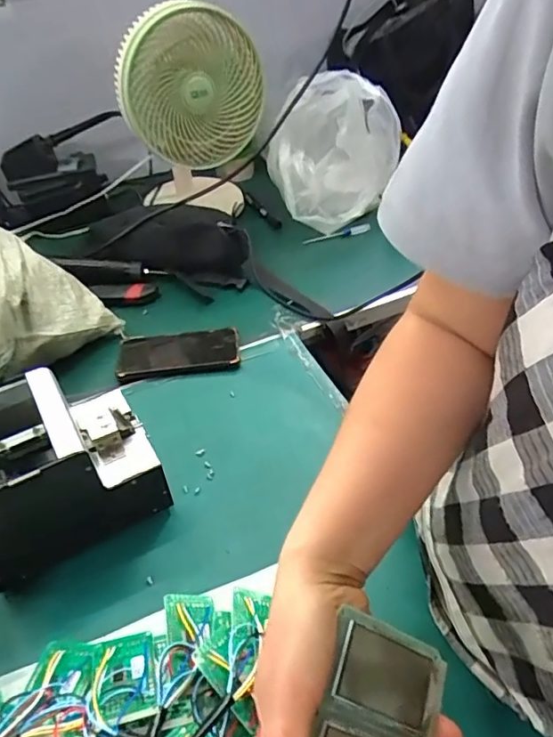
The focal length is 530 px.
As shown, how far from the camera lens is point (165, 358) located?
0.751 meters

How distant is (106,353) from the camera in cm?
77.7

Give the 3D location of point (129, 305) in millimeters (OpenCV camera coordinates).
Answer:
(-232, -99, 850)

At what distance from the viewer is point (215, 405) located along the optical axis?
0.685m

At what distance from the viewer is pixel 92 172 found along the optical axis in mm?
1018

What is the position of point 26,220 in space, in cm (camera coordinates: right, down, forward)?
(-47.3, -28.0, 102.1)

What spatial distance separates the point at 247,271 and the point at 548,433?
0.690 meters

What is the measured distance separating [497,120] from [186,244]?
67.7cm

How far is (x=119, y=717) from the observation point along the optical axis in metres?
0.389

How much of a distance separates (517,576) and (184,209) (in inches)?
29.02

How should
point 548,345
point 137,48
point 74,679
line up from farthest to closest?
point 137,48
point 74,679
point 548,345

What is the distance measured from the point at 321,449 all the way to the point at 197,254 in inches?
16.32

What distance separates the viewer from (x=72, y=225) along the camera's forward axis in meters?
1.017

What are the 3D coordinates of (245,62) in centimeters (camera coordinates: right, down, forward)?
(-4.9, -48.4, 85.6)

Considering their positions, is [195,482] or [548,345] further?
[195,482]

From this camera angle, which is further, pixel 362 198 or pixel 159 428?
pixel 362 198

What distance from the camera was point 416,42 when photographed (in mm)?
1056

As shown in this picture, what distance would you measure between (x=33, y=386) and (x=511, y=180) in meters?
0.465

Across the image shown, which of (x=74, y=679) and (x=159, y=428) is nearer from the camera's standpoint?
(x=74, y=679)

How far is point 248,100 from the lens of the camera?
2.925 feet

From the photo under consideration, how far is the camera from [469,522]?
0.353 meters

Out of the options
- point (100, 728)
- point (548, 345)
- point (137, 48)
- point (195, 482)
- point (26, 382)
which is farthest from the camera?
point (137, 48)

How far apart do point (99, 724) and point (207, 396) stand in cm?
38.4
